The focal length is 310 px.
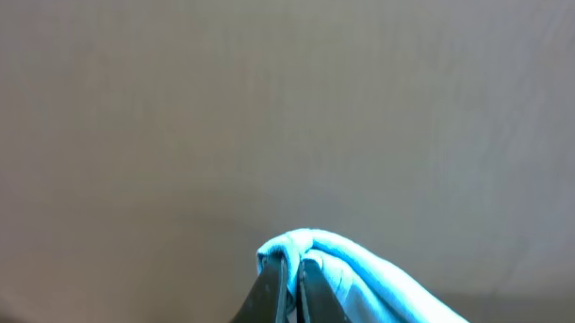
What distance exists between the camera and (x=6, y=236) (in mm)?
447

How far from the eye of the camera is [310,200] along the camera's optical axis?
0.387m

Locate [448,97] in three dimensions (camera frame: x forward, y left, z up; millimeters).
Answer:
(304, -162, 65)

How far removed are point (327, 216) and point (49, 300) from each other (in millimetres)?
522

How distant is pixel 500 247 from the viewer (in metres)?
0.433

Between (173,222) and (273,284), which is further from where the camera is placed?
(173,222)

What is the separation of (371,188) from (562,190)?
0.239 metres

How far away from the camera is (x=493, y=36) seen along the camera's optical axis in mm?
271

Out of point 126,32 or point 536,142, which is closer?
point 126,32

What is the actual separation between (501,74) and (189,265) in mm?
472

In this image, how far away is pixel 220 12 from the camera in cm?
26.1

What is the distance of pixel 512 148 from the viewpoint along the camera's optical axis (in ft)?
1.104

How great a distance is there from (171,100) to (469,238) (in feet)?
1.402

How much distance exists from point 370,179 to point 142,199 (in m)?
0.286

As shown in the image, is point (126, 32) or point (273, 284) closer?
point (273, 284)

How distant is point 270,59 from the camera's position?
11.20 inches

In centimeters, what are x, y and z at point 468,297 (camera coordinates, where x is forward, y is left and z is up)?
(50.5, -30.5, -22.9)

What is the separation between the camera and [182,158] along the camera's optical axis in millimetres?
352

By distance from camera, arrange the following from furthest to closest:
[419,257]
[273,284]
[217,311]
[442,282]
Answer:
[217,311] > [442,282] > [419,257] > [273,284]

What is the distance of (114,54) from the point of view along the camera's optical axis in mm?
283

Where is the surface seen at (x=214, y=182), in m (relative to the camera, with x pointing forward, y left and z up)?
(0.373, 0.088, -0.025)

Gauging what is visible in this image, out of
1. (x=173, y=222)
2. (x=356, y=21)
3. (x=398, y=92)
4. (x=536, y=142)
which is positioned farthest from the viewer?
(x=173, y=222)

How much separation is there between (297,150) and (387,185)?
0.401 feet
